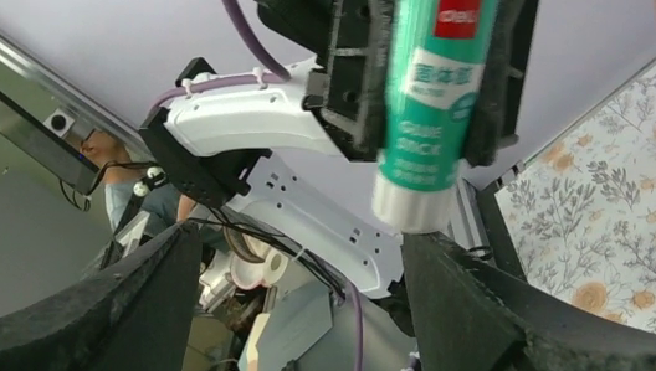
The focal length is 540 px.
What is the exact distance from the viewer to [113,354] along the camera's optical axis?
8.0cm

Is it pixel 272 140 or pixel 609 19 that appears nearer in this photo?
pixel 272 140

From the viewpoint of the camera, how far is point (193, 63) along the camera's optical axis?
49.8 centimetres

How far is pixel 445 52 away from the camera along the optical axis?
0.105 meters

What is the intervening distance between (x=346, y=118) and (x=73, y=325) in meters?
0.126

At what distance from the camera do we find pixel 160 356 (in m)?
0.106

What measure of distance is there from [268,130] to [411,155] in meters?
0.296

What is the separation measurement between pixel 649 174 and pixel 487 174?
294 mm

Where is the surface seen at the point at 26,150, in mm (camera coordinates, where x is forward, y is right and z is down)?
(859, -498, -57)

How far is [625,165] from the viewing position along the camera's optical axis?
63.0 centimetres

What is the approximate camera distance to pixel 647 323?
1.628 ft

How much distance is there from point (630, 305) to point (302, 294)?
2.234 feet

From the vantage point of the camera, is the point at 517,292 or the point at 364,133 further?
the point at 364,133

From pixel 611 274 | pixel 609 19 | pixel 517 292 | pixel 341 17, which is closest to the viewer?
pixel 517 292

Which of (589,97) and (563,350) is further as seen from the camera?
(589,97)

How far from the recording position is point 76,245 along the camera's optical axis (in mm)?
2430

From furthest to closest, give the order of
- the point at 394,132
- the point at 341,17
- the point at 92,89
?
1. the point at 92,89
2. the point at 341,17
3. the point at 394,132

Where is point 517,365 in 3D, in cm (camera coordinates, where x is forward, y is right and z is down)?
(6.9, 2.3, 2.2)

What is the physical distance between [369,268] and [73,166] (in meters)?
0.519

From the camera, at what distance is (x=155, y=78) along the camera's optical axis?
2.729 ft

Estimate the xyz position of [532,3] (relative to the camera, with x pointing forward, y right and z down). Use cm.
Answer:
(18.1, 6.9, -6.2)

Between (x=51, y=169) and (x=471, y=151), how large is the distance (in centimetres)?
93.7

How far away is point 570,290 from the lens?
587mm
